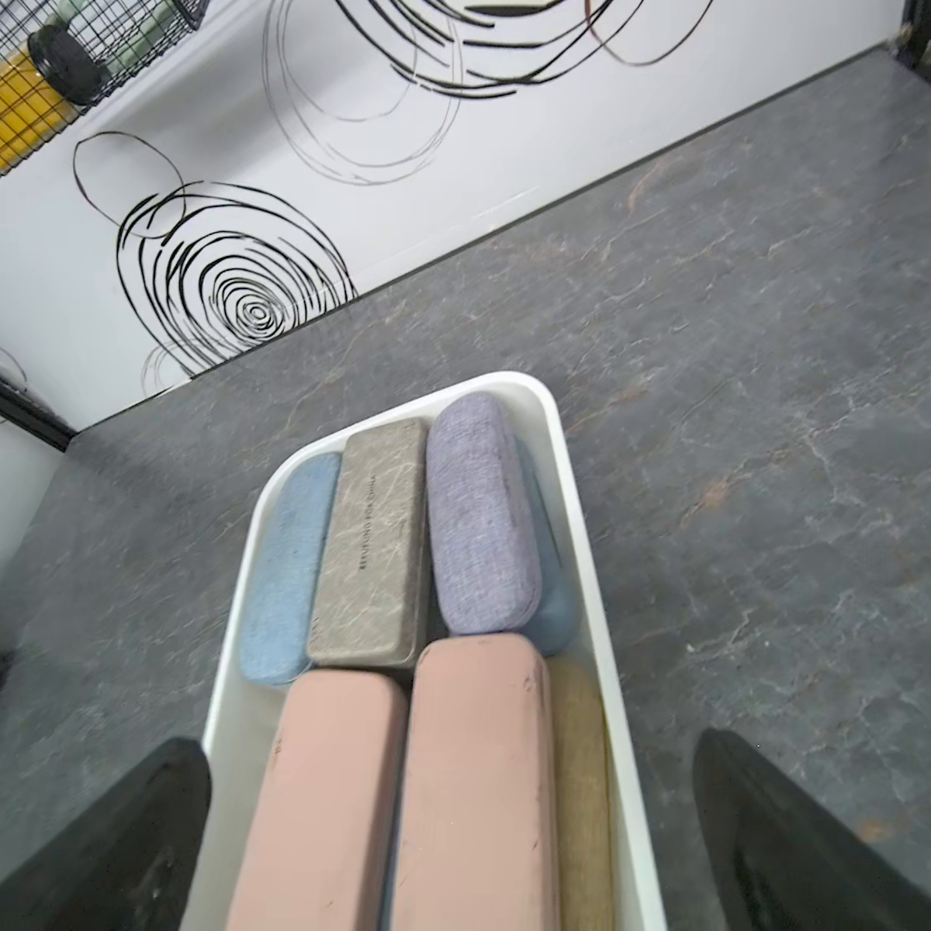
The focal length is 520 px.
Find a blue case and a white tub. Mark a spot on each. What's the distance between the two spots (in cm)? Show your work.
Blue case: pixel (287, 564), depth ≈ 35.4 cm
White tub: pixel (245, 706), depth ≈ 34.0 cm
Gap across the image ≈ 8.7 cm
Depth gap = 35.4 - 34.0 = 1.4 cm
Straight-line distance = √(gap across the image² + depth gap²) = √(8.7² + 1.4²) = 8.8 cm
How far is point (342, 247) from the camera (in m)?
0.655
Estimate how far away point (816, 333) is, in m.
0.354
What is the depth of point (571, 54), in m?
0.503
